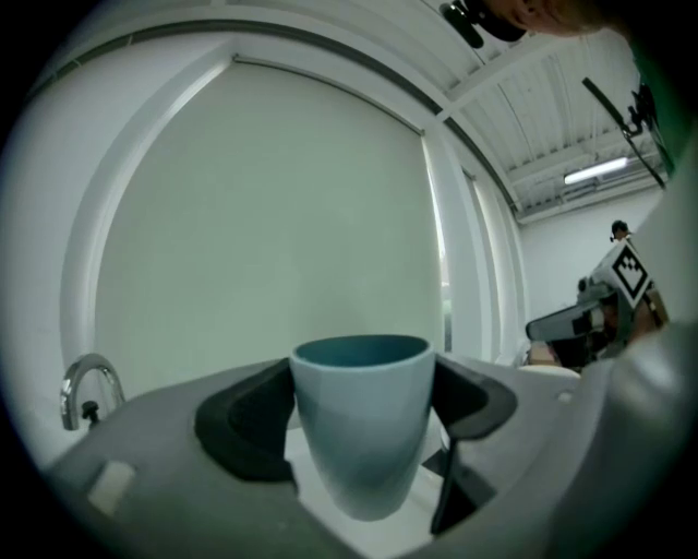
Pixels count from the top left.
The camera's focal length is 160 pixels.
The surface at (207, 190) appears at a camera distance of 380 mm.
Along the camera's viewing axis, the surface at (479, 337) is 882 mm out.
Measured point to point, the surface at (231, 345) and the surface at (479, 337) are 1279 mm apart.
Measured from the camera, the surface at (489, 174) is 1893 mm away.
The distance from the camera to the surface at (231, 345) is 366 mm.
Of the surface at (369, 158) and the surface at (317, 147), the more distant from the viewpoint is the surface at (369, 158).
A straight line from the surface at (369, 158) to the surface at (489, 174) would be 2566 mm long.
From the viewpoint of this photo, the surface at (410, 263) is 766 mm away.
